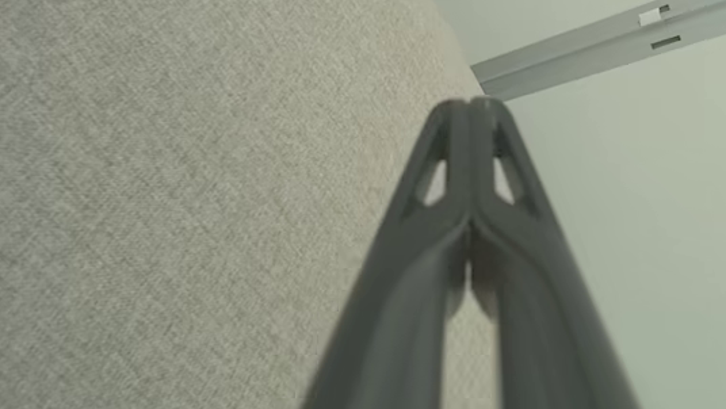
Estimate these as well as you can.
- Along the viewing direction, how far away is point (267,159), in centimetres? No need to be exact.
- 24 centimetres.
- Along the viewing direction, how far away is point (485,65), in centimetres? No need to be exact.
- 80 centimetres.
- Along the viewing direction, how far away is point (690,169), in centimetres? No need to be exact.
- 83 centimetres.
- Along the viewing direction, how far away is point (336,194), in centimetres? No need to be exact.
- 27 centimetres.
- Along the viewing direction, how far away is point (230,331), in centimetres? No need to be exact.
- 22 centimetres.
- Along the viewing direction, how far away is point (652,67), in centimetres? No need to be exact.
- 74 centimetres.
